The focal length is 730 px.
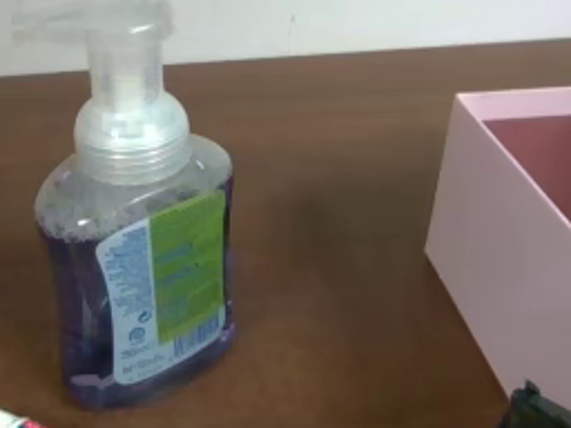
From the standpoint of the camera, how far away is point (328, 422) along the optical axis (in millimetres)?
308

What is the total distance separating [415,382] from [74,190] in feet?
0.565

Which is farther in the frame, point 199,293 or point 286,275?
point 286,275

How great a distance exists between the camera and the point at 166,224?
259mm

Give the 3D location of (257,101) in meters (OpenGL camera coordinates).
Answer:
(-0.022, 0.085, -0.549)

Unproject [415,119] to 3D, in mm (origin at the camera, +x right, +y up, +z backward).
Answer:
(90, 68, -536)

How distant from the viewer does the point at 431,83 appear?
58.8 cm

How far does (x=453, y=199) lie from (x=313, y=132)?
167mm

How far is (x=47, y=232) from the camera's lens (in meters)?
0.247

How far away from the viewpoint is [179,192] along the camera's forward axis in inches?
10.16

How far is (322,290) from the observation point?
375mm

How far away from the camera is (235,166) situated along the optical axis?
47.1cm

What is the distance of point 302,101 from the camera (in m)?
0.551

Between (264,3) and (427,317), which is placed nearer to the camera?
(427,317)

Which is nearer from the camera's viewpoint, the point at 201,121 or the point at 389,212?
the point at 389,212

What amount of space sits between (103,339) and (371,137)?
0.942ft

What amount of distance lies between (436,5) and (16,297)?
1.430ft
